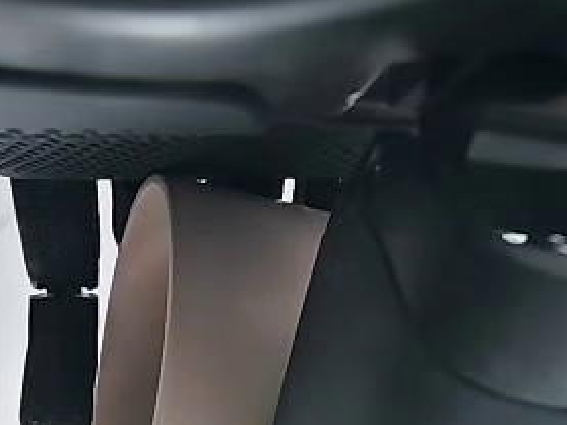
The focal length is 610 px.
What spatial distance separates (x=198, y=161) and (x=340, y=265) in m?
0.056

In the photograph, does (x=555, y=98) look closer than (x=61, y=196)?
Yes

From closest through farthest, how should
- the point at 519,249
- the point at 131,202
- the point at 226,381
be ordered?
the point at 519,249 < the point at 226,381 < the point at 131,202

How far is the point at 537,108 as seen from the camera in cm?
5.8

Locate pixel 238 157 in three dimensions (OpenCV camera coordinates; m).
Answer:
(-0.009, -0.010, 0.117)

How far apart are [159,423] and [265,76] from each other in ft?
0.163

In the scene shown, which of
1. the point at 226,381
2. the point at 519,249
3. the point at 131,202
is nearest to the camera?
the point at 519,249

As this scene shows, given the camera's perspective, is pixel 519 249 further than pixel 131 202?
No

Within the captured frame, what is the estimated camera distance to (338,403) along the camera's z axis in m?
0.063

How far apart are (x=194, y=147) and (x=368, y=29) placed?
0.054m

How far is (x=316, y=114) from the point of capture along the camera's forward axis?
6.6cm

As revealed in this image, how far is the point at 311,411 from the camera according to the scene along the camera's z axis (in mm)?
67

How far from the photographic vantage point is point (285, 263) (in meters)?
0.097

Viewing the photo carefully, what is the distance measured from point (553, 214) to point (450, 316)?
0.012 m

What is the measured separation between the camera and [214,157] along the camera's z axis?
0.113 m

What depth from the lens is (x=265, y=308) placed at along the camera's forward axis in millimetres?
91

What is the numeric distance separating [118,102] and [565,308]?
0.143 ft

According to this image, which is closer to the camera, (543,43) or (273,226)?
(543,43)

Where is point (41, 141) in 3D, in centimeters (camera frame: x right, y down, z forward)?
(-3.4, -1.0, 8.5)

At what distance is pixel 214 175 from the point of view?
0.120m

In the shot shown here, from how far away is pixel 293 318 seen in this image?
0.301ft

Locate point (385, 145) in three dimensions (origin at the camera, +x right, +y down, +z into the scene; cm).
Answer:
(1.0, -0.6, 6.4)
